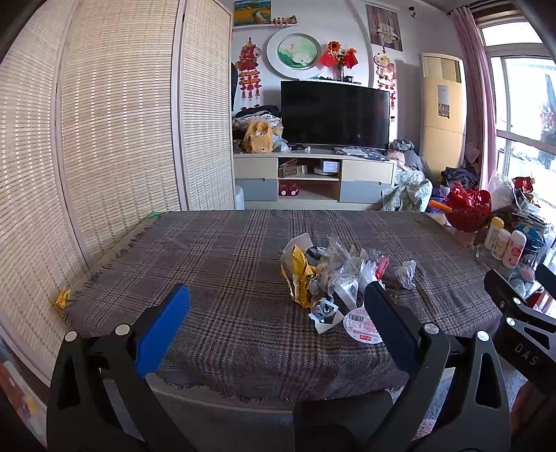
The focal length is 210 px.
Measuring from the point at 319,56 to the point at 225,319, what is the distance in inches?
90.54

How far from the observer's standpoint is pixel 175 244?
1.648 feet

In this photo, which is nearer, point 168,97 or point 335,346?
point 335,346

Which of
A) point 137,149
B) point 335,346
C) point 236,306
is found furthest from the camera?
point 137,149

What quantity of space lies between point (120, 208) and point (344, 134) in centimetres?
187.9

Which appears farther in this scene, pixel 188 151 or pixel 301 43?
pixel 301 43

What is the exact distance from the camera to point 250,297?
1.138 feet

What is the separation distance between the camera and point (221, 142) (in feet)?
3.478

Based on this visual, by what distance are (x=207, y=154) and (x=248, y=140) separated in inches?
29.49

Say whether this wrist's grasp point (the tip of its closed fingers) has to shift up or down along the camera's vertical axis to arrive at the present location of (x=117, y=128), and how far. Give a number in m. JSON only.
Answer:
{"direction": "up", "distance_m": 0.351}

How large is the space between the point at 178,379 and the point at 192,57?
1.060m

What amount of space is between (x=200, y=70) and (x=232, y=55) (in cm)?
140.3

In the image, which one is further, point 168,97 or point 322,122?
point 322,122

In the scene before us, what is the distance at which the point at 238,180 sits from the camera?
5.503 feet

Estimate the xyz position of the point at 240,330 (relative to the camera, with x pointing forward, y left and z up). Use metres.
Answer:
(0.282, 0.055, -0.154)

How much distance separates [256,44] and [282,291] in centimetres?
231.8

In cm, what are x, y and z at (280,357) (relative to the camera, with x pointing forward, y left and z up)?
(24.0, -0.3, -17.3)

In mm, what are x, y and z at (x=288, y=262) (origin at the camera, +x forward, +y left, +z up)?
(320, -16, -58)

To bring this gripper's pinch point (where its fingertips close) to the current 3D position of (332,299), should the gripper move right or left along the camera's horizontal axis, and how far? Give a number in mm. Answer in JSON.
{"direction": "right", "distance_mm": 80}

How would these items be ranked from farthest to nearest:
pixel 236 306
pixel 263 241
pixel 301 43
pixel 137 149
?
1. pixel 301 43
2. pixel 137 149
3. pixel 263 241
4. pixel 236 306

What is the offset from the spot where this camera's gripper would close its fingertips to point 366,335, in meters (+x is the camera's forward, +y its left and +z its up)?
(0.112, -0.119, -0.114)

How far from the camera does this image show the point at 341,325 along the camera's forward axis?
0.283m

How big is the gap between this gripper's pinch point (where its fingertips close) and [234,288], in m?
0.261

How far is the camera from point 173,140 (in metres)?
0.701

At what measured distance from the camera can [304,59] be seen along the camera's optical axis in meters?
1.661

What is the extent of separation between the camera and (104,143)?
1.575ft

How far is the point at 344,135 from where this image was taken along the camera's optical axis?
184.1cm
